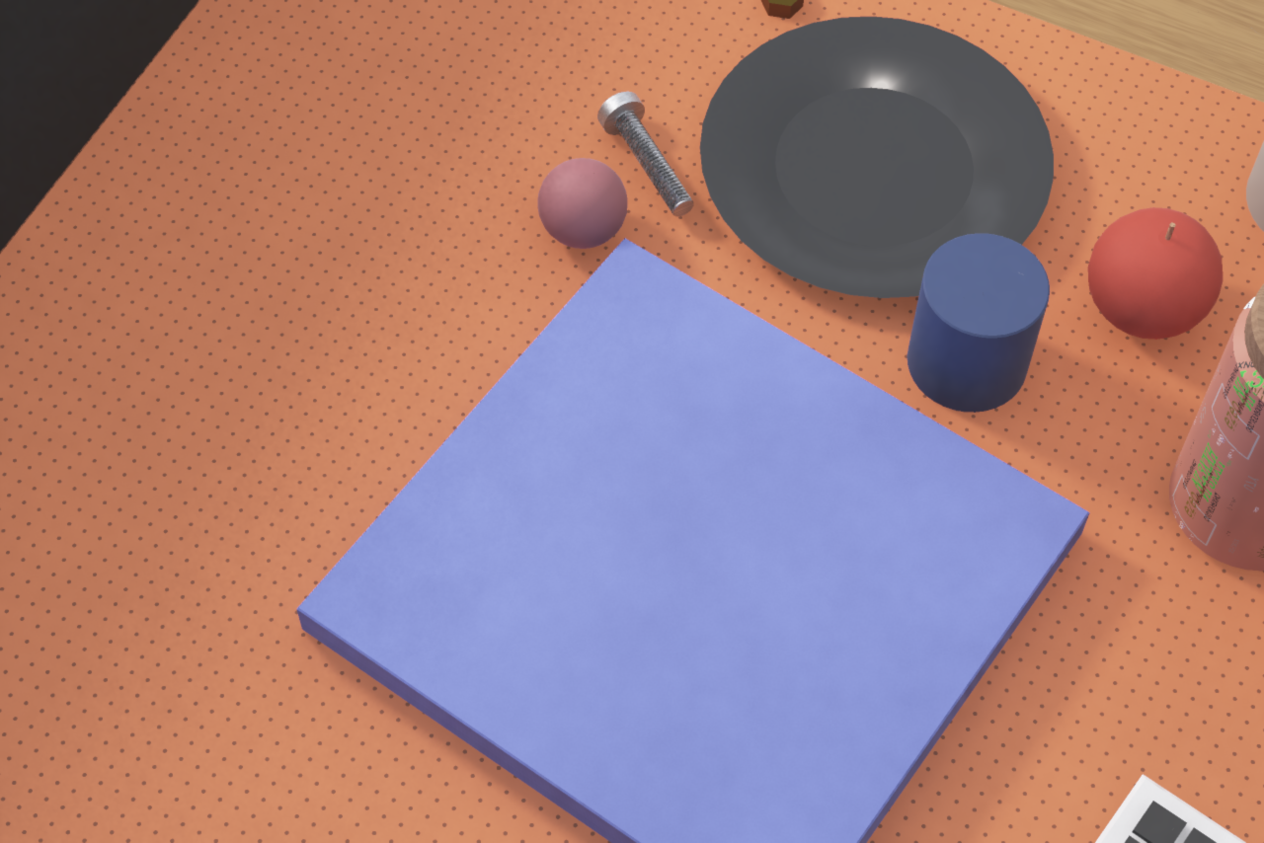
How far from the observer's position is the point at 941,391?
1025 mm

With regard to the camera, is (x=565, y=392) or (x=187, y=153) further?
(x=187, y=153)

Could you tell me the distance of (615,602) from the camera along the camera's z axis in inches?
37.74

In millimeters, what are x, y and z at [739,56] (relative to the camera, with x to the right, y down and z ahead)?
(54, -185, 1141)

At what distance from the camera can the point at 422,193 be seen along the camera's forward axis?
1.096 metres

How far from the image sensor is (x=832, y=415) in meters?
1.007

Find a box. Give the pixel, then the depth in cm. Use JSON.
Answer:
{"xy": [694, 574], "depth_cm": 96.6}

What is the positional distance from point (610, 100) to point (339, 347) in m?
0.183

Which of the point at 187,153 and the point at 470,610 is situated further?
the point at 187,153

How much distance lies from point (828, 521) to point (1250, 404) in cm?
18.8

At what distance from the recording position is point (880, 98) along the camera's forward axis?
1.123m

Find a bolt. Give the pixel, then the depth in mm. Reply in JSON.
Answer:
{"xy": [629, 124], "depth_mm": 1098}

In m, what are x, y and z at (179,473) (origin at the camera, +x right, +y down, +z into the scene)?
(-0.204, 0.023, 1.014)

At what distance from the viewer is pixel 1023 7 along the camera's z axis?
2077 mm

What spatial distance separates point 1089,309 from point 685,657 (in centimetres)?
27.3

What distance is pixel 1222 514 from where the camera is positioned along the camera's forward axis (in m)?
0.961

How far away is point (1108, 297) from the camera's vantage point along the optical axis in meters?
1.026

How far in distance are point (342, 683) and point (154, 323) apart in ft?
0.688
